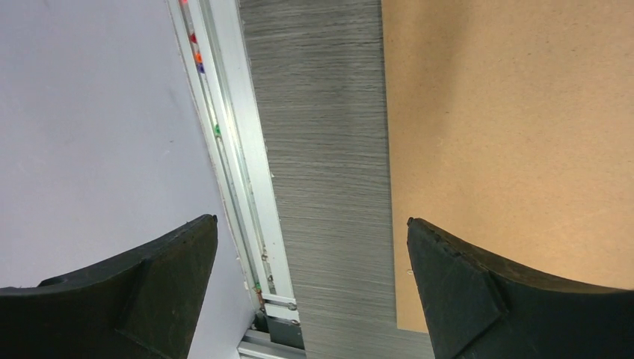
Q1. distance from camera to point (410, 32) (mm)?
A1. About 180 mm.

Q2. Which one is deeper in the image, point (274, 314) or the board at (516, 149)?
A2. Point (274, 314).

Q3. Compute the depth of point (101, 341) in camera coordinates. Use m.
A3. About 0.069 m.

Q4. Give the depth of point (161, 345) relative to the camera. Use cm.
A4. About 9.5 cm.

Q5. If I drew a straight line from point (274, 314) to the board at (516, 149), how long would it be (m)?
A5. About 0.315 m.

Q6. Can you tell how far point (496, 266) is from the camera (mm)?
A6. About 86 mm.

